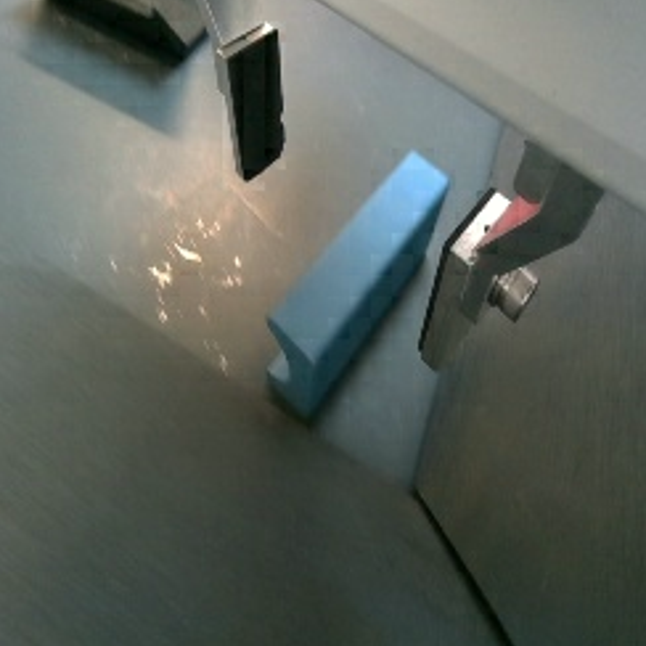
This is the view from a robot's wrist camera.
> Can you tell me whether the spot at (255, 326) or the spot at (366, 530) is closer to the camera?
spot at (366, 530)
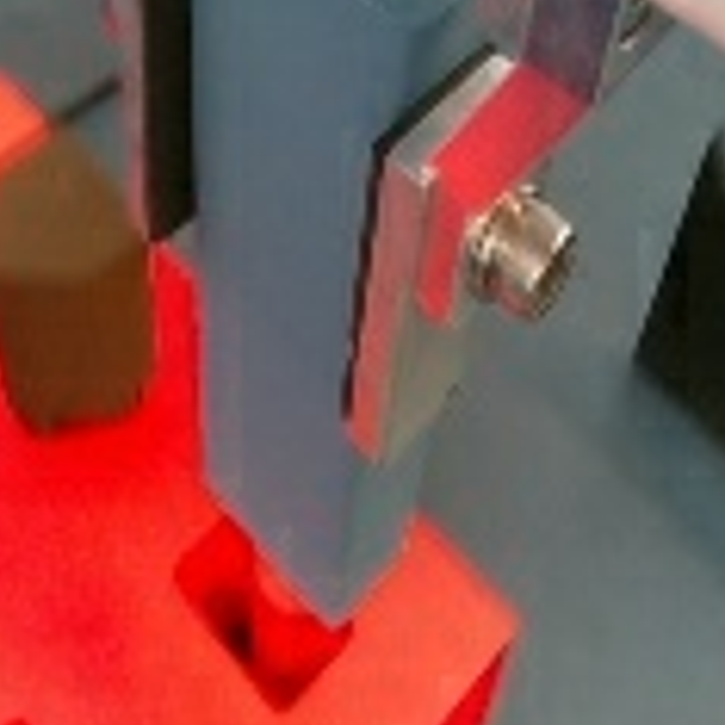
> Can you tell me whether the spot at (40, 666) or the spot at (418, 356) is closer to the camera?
spot at (418, 356)
